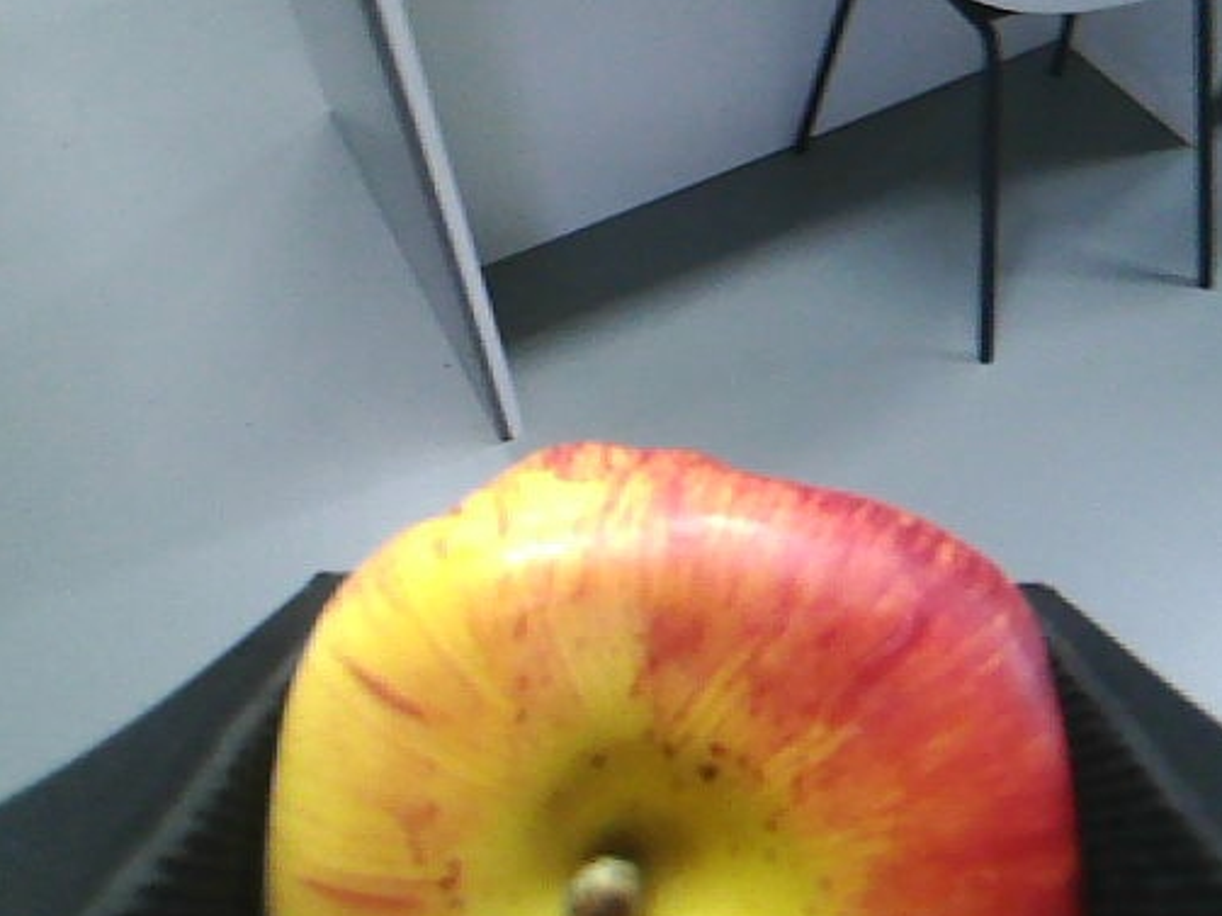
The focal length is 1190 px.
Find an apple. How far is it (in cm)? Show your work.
Pixel: (666, 696)
Opposite edges: (285, 714), (1058, 714)
Size in pixels = 1058 - 285 = 773 px
Actual size ≈ 5.9 cm
Depth = focal length × actual size / size in pixels = 1190 × 5.9 / 773 = 9.1 cm
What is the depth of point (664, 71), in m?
1.69
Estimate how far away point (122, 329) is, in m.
1.76
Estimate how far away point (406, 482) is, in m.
1.57
